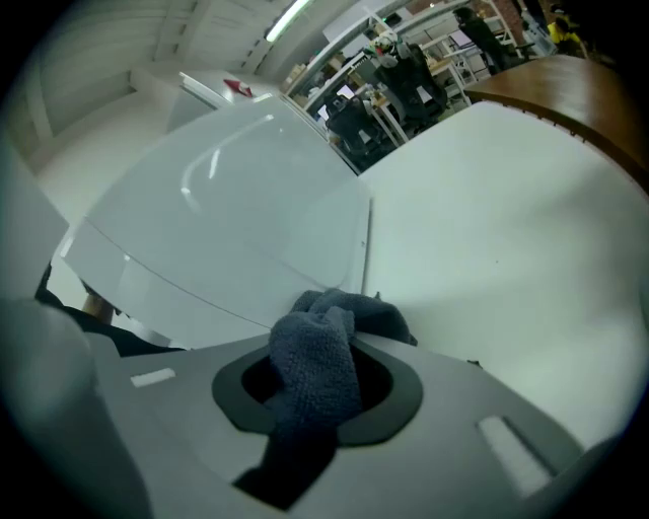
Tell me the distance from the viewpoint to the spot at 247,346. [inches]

The spot at 247,346 sits about 2.8 in away.

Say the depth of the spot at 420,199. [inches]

Around 9.0 in.

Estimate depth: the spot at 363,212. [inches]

Its depth is about 11.4 in.

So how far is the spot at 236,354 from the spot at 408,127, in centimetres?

~248.8 cm

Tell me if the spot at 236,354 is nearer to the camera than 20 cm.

yep

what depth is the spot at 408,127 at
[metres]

Estimated at 1.480 m.

